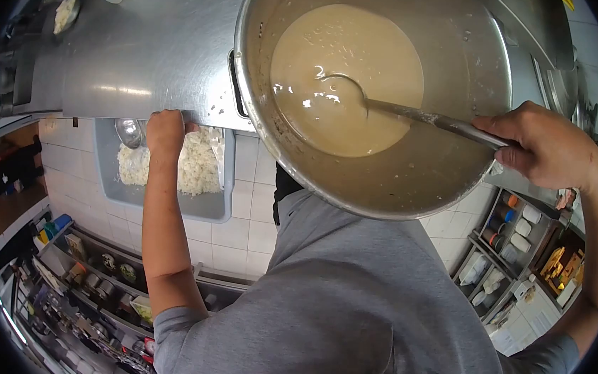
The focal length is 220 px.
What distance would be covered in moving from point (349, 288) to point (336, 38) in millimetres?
438

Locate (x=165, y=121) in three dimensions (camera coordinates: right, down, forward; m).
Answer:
(-0.270, -0.129, 0.365)

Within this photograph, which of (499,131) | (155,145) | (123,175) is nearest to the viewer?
(499,131)

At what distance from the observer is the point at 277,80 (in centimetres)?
39.0

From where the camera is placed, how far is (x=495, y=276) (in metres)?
1.433

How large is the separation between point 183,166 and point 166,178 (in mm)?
435

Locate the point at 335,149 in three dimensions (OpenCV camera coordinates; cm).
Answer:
(7.9, -8.1, 46.7)

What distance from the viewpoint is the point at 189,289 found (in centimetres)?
29.6

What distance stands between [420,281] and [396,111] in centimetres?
26.4

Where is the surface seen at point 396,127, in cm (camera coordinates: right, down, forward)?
(21.7, -13.2, 43.8)

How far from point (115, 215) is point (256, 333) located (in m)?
2.265

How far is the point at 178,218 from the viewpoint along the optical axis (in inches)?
14.43

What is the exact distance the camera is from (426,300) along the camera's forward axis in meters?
0.201

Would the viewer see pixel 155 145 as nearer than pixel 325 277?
No

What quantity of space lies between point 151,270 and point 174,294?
0.069 metres

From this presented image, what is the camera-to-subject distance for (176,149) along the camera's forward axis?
1.222ft

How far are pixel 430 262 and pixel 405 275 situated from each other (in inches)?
1.49

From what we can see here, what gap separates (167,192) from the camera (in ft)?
1.127

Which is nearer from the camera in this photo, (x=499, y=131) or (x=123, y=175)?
(x=499, y=131)

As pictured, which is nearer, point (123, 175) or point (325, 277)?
point (325, 277)

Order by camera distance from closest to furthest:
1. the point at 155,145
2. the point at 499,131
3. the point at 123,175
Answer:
the point at 499,131, the point at 155,145, the point at 123,175

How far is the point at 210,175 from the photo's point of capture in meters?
0.771

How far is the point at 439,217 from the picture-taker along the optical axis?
1.747 m
